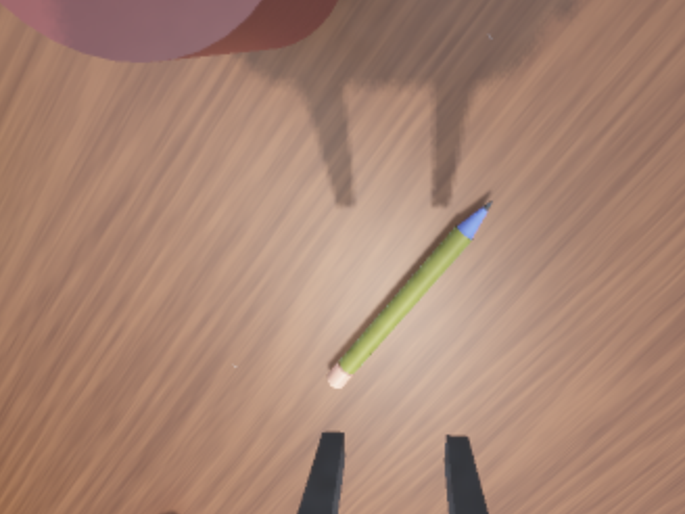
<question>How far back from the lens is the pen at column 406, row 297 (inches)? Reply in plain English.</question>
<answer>The pen at column 406, row 297 is at a depth of 7.3 inches.</answer>
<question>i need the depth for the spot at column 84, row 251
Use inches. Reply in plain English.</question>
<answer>The spot at column 84, row 251 lies at roughly 7.8 inches from the camera.</answer>
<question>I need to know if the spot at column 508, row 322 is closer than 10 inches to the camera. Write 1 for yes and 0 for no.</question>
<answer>1</answer>
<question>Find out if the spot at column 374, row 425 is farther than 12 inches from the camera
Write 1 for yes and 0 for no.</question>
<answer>0</answer>
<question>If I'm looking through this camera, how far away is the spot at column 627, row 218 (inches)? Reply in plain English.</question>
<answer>The distance between the lens and the spot at column 627, row 218 is 6.7 inches.</answer>
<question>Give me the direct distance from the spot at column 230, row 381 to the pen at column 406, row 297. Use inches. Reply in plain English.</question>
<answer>The vector from the spot at column 230, row 381 to the pen at column 406, row 297 has a length of 3.4 inches.</answer>
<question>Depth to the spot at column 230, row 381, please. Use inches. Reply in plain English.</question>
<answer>In this image, the depth of the spot at column 230, row 381 is roughly 8.6 inches.</answer>
